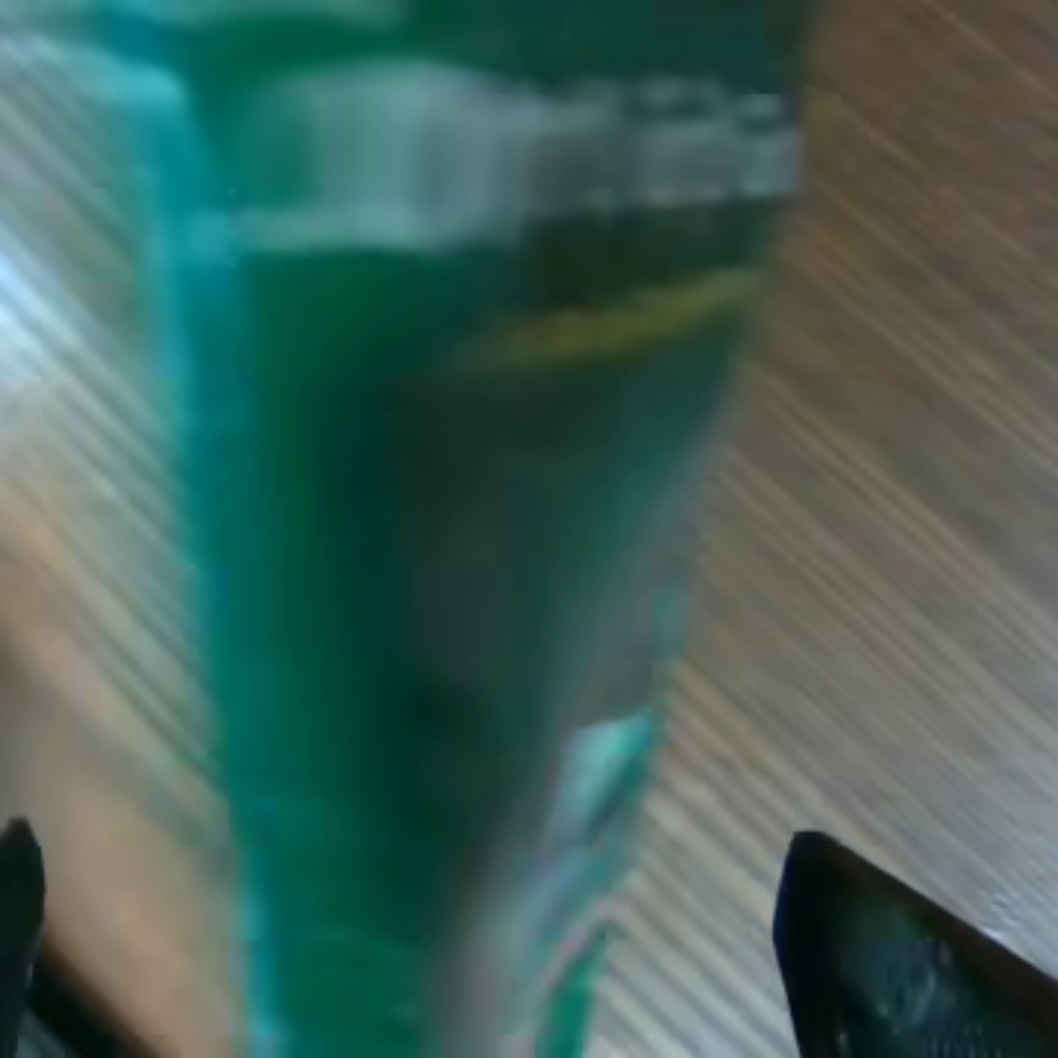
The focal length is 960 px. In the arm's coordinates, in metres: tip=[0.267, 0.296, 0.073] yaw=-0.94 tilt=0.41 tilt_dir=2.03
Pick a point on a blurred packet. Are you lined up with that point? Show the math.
Blurred packet: at (448, 530)
Going straight down, the gripper lands at: (603, 566)
Gap right in the image ≈ -0.029 m
Gap up in the image ≈ 0.003 m
Image right, in the arm's axes = (cos(yaw), sin(yaw)) = (cos(-0.94), sin(-0.94)) = (0.590, -0.808)
Image up, in the arm's axes = (-sin(yaw), cos(yaw)) = (0.808, 0.590)
Move = gap right × image right + gap up × image up = -0.029 × (0.590, -0.808) + 0.003 × (0.808, 0.590) = (-0.015, 0.025) m
Goal = tip + move = (0.267, 0.296) + (-0.015, 0.025) = (0.252, 0.321) m
Length of the move = √((-0.015)² + 0.025²) = 0.029 m
Lined up (within 0.02 m)? 0.029 ≥ 0.02, so no
